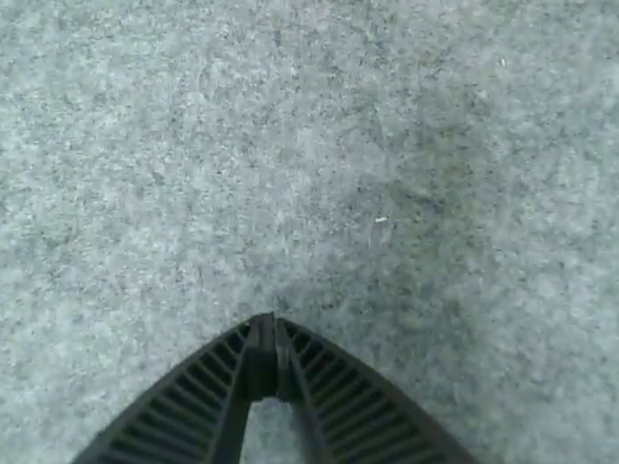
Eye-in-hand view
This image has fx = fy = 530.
Determine the distance from the grey tabletop at (108,134) to the surface at (462,194). I need it in cm.
Answer:
12
Find the depth of the grey tabletop at (108,134). I need it in cm.
Answer:
17
What's the distance to the surface at (462,194) from the camera position in cm?
Answer:
17
